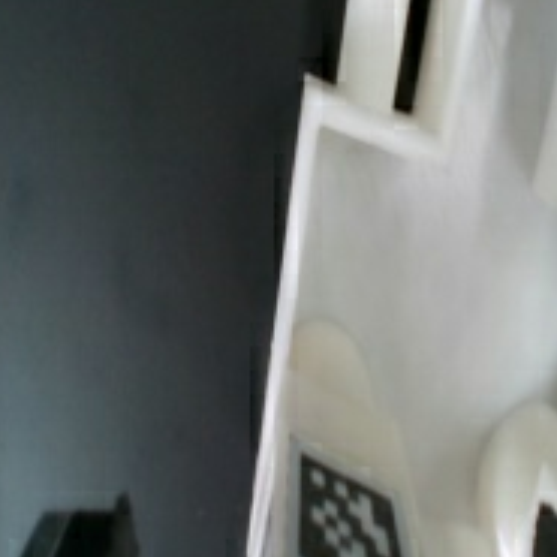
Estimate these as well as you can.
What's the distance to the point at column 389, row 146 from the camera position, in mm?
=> 106 millimetres
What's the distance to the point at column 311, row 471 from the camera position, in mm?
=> 93 millimetres
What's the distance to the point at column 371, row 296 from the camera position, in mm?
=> 142 millimetres
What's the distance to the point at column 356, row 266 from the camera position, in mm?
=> 141 millimetres
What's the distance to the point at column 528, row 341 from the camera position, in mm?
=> 142 millimetres
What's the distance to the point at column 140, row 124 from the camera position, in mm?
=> 139 millimetres
